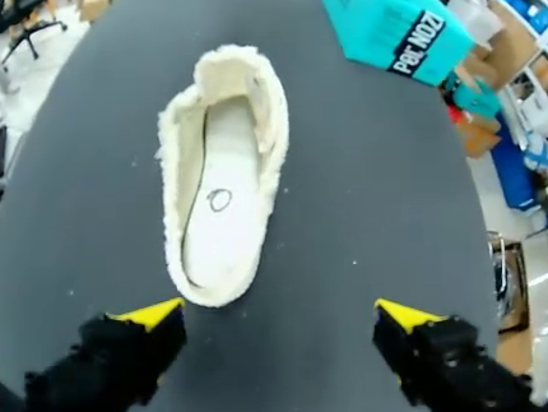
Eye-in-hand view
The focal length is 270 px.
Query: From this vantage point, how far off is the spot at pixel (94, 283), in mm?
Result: 202 mm.
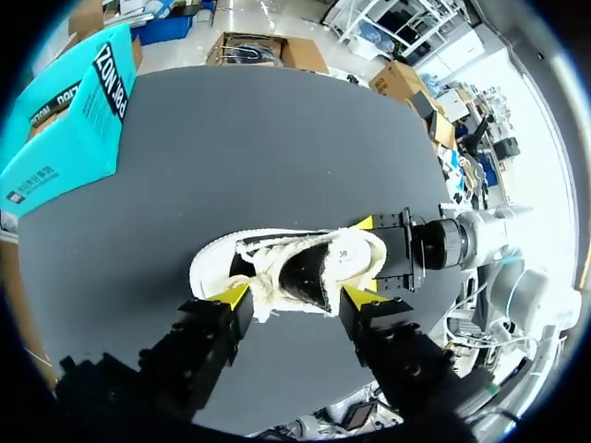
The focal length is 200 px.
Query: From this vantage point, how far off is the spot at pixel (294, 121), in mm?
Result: 309 mm.
